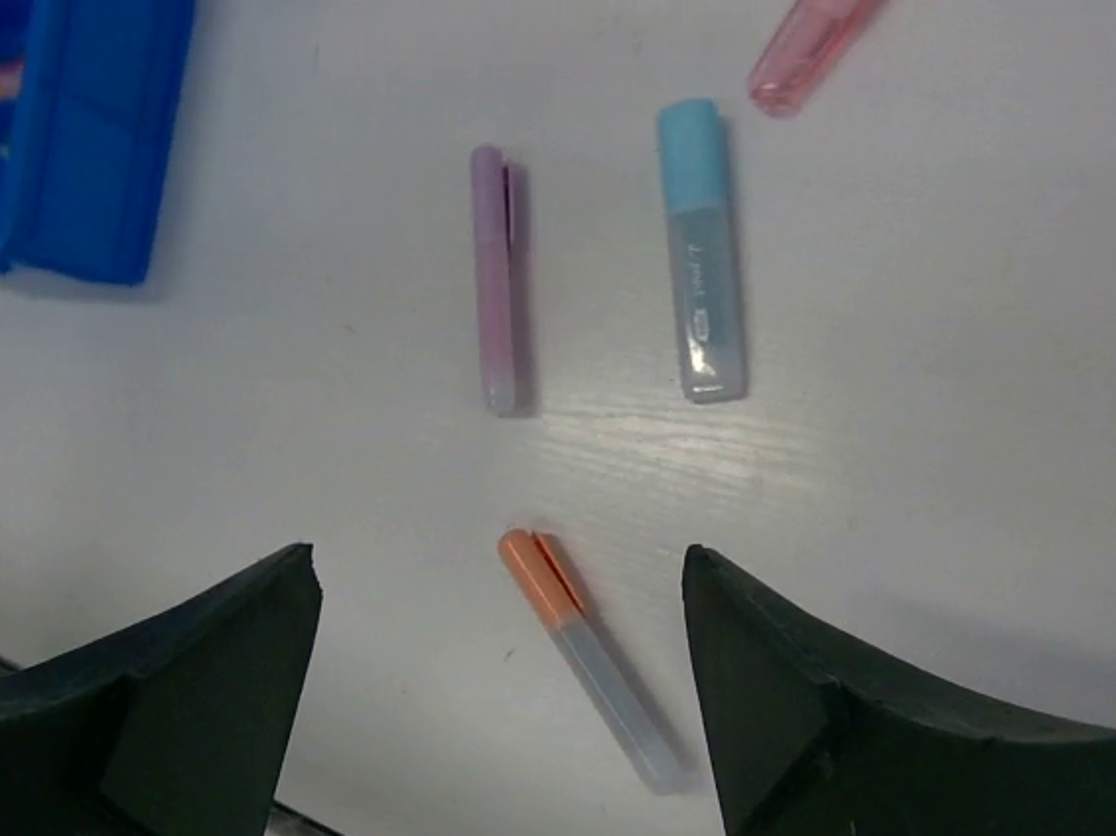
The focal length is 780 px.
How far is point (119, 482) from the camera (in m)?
0.451
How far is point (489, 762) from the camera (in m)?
0.335
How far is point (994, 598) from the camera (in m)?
0.258
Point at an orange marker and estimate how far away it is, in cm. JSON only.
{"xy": [588, 653], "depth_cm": 30.3}
